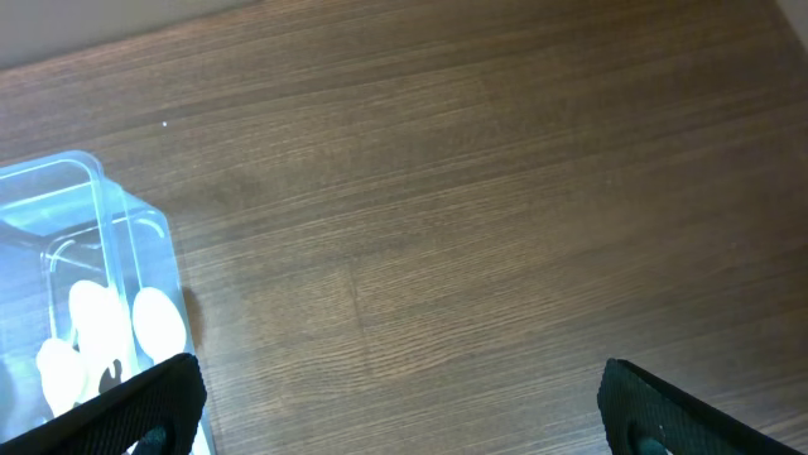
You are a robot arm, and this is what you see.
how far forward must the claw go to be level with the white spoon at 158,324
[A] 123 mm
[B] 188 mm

B

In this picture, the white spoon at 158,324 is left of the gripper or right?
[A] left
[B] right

A

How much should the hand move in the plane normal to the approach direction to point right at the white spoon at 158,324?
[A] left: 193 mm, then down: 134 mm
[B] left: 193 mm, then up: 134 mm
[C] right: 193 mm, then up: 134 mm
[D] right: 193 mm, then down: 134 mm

A

